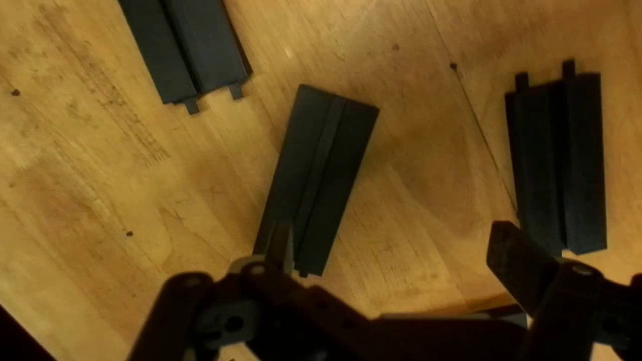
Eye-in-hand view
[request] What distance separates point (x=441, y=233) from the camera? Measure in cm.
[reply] Point (x=441, y=233) sits about 32.6 cm away.
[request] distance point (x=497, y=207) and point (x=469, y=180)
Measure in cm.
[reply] It's about 3.7 cm.
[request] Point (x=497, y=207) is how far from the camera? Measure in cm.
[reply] Looks like 31.9 cm.
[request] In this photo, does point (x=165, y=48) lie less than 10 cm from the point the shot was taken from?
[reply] Nope
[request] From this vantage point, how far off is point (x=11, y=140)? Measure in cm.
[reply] That's 29.8 cm.
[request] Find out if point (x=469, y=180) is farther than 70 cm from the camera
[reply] Nope
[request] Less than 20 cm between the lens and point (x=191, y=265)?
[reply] Nope
